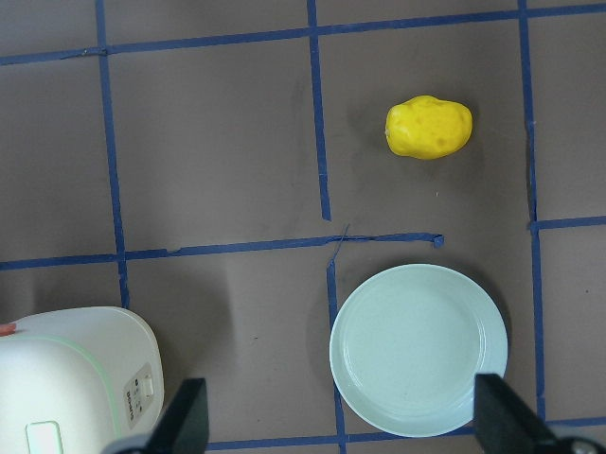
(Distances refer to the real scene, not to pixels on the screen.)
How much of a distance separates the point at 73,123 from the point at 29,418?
1.061ft

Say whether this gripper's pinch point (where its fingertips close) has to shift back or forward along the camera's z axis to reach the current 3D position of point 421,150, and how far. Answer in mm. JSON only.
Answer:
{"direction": "forward", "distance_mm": 294}

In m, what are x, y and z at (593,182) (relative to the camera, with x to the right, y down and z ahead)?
(0.323, -0.050, 0.491)

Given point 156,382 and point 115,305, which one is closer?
point 156,382

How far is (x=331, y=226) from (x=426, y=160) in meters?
0.130

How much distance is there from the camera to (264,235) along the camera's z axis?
0.507 m

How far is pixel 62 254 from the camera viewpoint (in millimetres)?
518

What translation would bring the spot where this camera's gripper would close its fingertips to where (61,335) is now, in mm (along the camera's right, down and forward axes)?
(-220, 35, 215)

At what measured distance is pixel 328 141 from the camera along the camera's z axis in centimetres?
49.8

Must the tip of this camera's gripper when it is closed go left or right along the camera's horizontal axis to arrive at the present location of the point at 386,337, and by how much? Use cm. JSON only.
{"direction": "right", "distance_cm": 8.1}

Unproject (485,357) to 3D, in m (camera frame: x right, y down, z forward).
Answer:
(0.203, 0.148, 0.496)

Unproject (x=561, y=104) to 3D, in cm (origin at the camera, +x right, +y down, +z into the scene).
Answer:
(28.4, -13.6, 48.7)

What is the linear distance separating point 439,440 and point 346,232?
0.884ft

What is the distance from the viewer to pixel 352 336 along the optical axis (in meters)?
0.498

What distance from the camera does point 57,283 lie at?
0.519 metres

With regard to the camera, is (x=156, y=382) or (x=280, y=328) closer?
(x=156, y=382)

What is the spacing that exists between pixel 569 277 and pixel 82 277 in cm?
56.2

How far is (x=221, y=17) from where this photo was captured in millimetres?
493

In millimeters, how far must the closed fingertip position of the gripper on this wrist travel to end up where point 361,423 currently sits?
401

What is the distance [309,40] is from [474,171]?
0.777 feet

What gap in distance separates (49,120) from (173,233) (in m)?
0.194

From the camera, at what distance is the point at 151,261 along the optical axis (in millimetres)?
513

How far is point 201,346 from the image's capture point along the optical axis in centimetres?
51.7

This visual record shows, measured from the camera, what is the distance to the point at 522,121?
490 millimetres

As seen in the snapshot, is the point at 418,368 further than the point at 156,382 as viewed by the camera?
Yes
